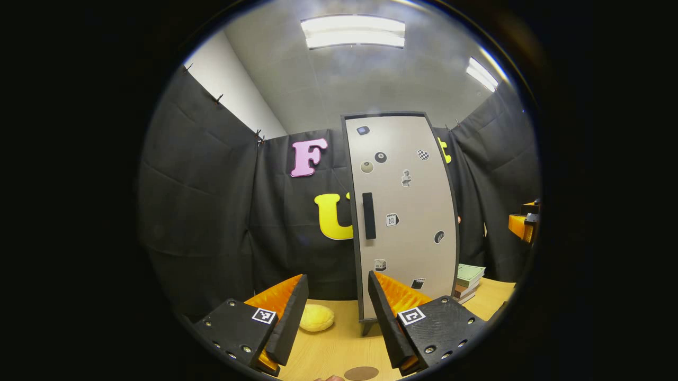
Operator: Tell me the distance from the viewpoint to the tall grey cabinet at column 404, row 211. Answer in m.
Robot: 0.394 m
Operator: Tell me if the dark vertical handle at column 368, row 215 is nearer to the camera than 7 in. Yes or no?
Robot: no
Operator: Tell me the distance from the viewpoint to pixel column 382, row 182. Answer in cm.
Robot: 41.4 cm
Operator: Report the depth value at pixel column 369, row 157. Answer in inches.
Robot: 16.9 in
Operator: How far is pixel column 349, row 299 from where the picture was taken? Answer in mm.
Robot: 650 mm
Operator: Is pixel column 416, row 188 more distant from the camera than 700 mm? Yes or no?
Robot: no
